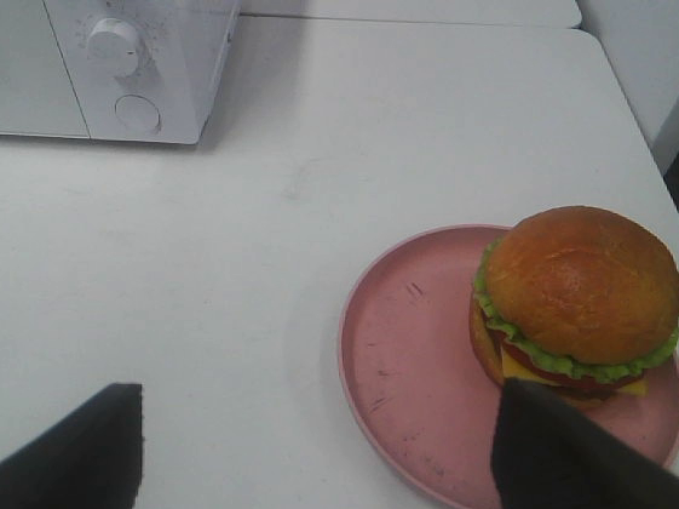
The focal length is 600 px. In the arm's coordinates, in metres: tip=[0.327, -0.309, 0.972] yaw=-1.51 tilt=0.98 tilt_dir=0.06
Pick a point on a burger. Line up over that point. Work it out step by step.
Burger: at (580, 297)
Where the gripper would land: below the image
Offset right in the image ≈ 0.140 m
Offset up in the image ≈ 0.124 m
Image right, in the arm's axes = (cos(yaw), sin(yaw)) = (cos(-1.51), sin(-1.51)) = (0.061, -0.998)
Image up, in the arm's axes = (-sin(yaw), cos(yaw)) = (0.998, 0.061)
Move = offset right × image right + offset up × image up = 0.140 × (0.061, -0.998) + 0.124 × (0.998, 0.061) = (0.132, -0.132) m
New position = tip + move = (0.327, -0.309) + (0.132, -0.132) = (0.459, -0.441) m
Length of the move = √(0.132² + (-0.132)²) = 0.187 m
Already lined up (within 0.02 m)? 0.187 ≥ 0.02, so no
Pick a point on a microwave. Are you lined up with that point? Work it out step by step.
Microwave: at (79, 62)
Where the gripper would land: below the image
Offset right in the image ≈ -0.174 m
Offset up in the image ≈ 0.352 m
Image right, in the arm's axes = (cos(yaw), sin(yaw)) = (cos(-1.51), sin(-1.51)) = (0.061, -0.998)
Image up, in the arm's axes = (-sin(yaw), cos(yaw)) = (0.998, 0.061)
Move = offset right × image right + offset up × image up = -0.174 × (0.061, -0.998) + 0.352 × (0.998, 0.061) = (0.341, 0.195) m
New position = tip + move = (0.327, -0.309) + (0.341, 0.195) = (0.668, -0.114) m
Length of the move = √(0.341² + 0.195²) = 0.393 m
Lined up (within 0.02 m)? 0.393 ≥ 0.02, so no
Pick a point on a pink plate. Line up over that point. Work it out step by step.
Pink plate: at (404, 352)
Where the gripper would land: below the image
Offset right in the image ≈ 0.065 m
Offset up in the image ≈ 0.140 m
Image right, in the arm's axes = (cos(yaw), sin(yaw)) = (cos(-1.51), sin(-1.51)) = (0.061, -0.998)
Image up, in the arm's axes = (-sin(yaw), cos(yaw)) = (0.998, 0.061)
Move = offset right × image right + offset up × image up = 0.065 × (0.061, -0.998) + 0.140 × (0.998, 0.061) = (0.144, -0.056) m
New position = tip + move = (0.327, -0.309) + (0.144, -0.056) = (0.471, -0.365) m
Length of the move = √(0.144² + (-0.056)²) = 0.155 m
Already lined up (within 0.02 m)? 0.155 ≥ 0.02, so no
